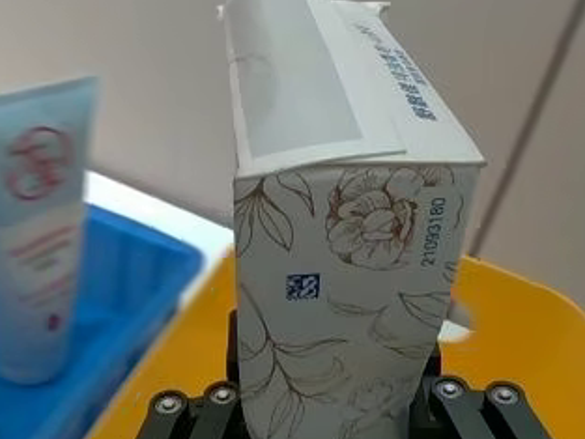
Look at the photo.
the surface at (557,245) z-depth:
49.3 cm
the surface at (370,70) camera depth:
13.5 cm
distance camera to the surface at (286,36):
14.2 cm
the surface at (122,70) z distance from camera:
56.1 cm
